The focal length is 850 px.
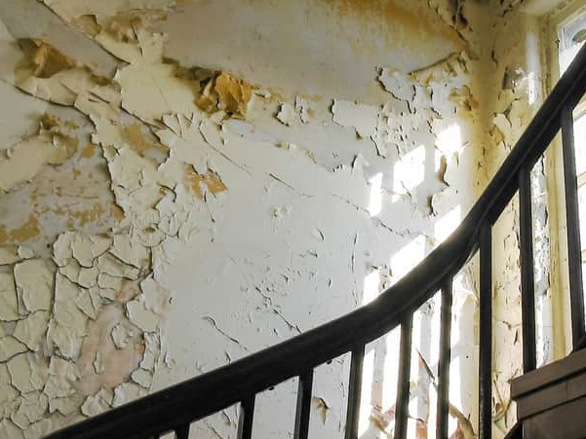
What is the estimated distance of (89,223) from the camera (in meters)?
3.07

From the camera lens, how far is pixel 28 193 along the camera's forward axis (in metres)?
3.01

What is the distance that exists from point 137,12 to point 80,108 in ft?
1.70

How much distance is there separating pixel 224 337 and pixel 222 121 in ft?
2.93

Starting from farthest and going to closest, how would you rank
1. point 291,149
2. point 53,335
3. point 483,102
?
1. point 483,102
2. point 291,149
3. point 53,335

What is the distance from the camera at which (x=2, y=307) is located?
285 centimetres

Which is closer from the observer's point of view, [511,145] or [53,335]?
[53,335]

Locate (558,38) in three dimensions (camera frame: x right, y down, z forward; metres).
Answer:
(1.35, -0.93, 4.33)

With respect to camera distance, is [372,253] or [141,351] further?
[372,253]

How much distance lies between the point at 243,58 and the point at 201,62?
0.66ft

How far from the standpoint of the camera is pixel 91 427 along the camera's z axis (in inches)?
51.5

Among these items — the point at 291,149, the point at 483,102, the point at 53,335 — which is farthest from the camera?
the point at 483,102

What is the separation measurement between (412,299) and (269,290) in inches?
65.9

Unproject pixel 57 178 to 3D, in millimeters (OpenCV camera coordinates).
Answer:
(-827, -142, 3075)

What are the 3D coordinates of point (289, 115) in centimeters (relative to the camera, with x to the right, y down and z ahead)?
(-1, -44, 365)

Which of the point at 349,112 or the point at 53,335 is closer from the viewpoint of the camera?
the point at 53,335

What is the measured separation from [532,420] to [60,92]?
2.33 meters

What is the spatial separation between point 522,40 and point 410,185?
3.57 ft

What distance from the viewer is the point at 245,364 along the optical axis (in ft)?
4.78

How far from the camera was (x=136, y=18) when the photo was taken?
346 centimetres

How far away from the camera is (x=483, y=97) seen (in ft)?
14.1

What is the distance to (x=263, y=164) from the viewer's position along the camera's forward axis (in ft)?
11.5

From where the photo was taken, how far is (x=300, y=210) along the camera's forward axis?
350cm
